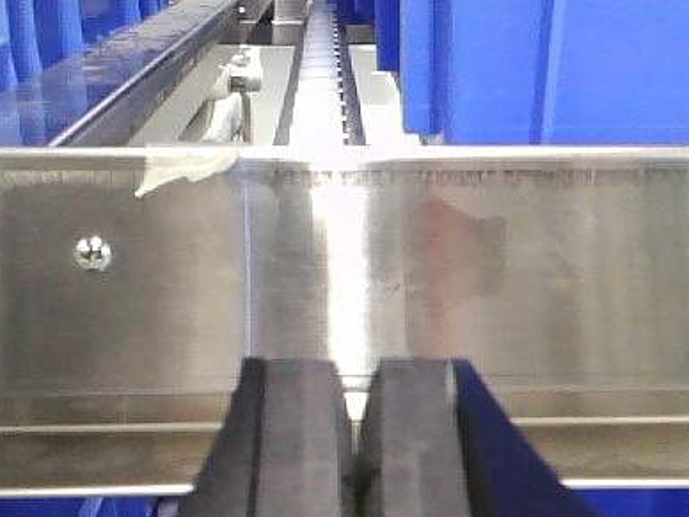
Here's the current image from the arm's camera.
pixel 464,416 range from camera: 10 cm
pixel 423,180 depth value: 22 cm
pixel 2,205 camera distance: 22 cm
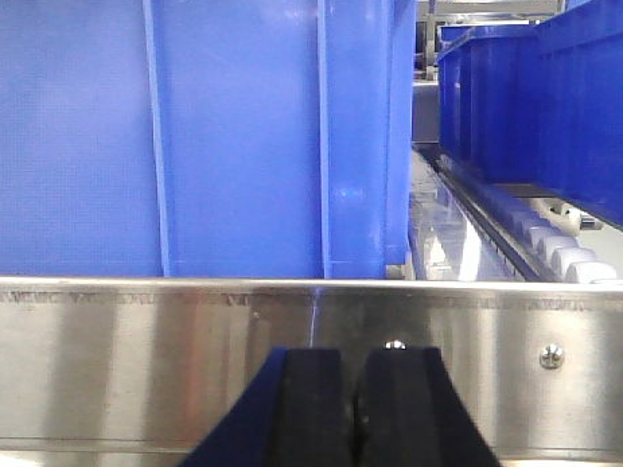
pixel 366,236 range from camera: 28 cm
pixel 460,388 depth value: 25 cm
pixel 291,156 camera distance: 27 cm
